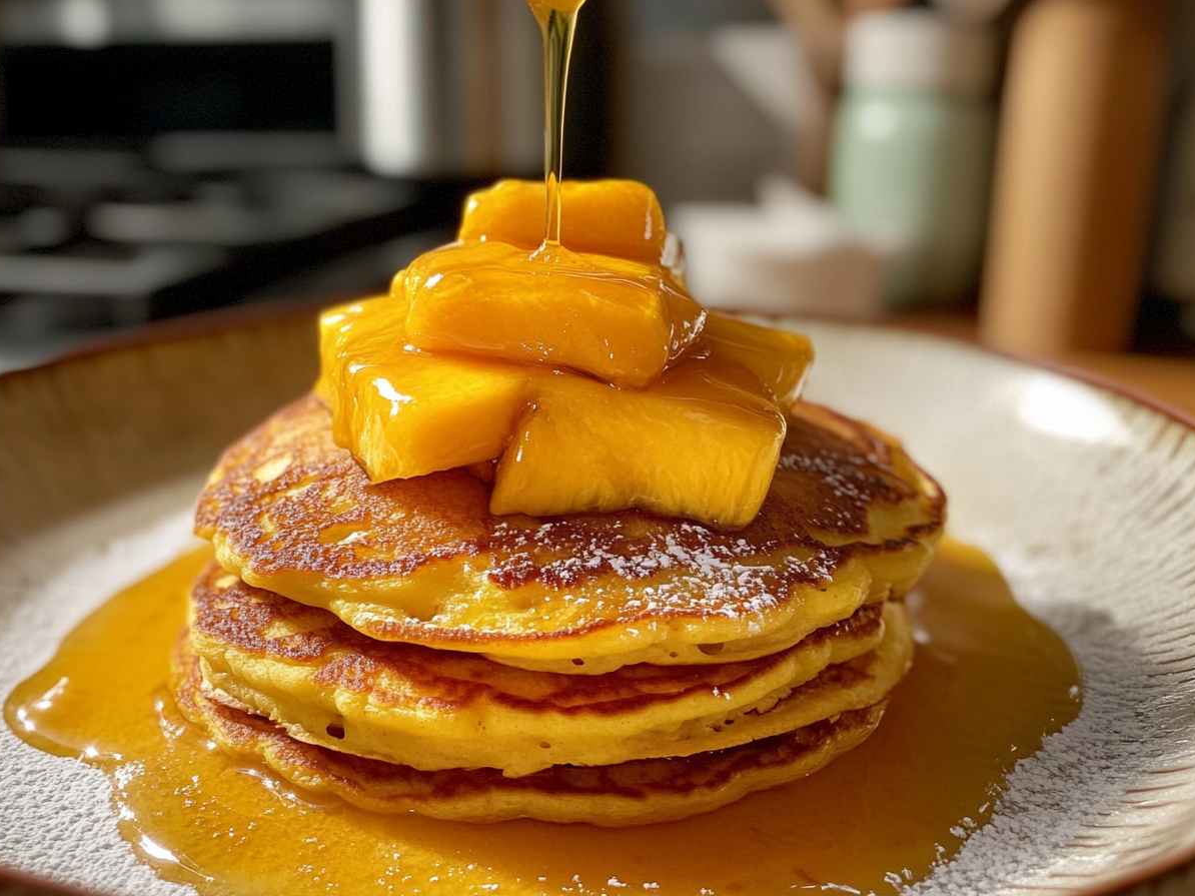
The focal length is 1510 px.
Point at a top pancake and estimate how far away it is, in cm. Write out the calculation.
Location: (572, 563)
Edge pixels: (196, 525), (928, 558)
Size in the image = sqrt((928 - 196)^2 + (558 - 525)^2) = 733 px
Real size ≈ 10.6 cm
Depth = focal length * real size / size in the image = 1510 * 10.6 / 733 = 21.8 cm
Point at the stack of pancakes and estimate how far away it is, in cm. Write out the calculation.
Location: (545, 633)
Edge pixels: (180, 644), (906, 622)
Size in the image = sqrt((906 - 180)^2 + (644 - 622)^2) = 726 px
Real size ≈ 10.5 cm
Depth = focal length * real size / size in the image = 1510 * 10.5 / 726 = 21.8 cm
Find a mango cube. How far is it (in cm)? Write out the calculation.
Location: (549, 309)
Edge pixels: (407, 291), (698, 328)
Size in the image = sqrt((698 - 407)^2 + (328 - 291)^2) = 293 px
Real size ≈ 4.2 cm
Depth = focal length * real size / size in the image = 1510 * 4.2 / 293 = 21.6 cm
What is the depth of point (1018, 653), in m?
0.255
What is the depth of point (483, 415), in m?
0.214
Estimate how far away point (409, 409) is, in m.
0.211
